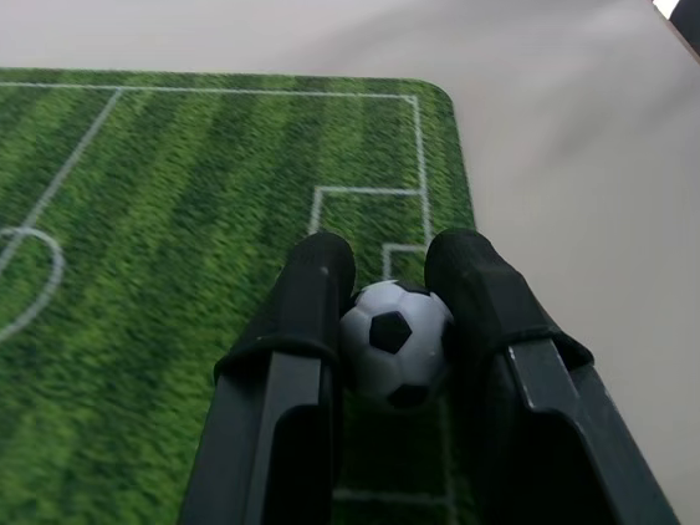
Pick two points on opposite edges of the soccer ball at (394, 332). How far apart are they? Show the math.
Physical size: about 2.1 cm
Endpoints: (387, 408), (399, 281)
Size in pixels = sqrt((399 - 387)^2 + (408 - 281)^2) = 128 px
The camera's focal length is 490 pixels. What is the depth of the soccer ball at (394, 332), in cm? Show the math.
Distance = focal length * physical size / size in pixels = 490 * 2.1 / 128 = 8.0 cm
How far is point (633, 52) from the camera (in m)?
0.201
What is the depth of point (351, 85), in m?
0.176
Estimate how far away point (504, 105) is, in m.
0.171
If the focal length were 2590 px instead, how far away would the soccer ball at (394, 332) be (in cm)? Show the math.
Distance = focal length * physical size / size in pixels = 2590 * 2.1 / 128 = 42.5 cm
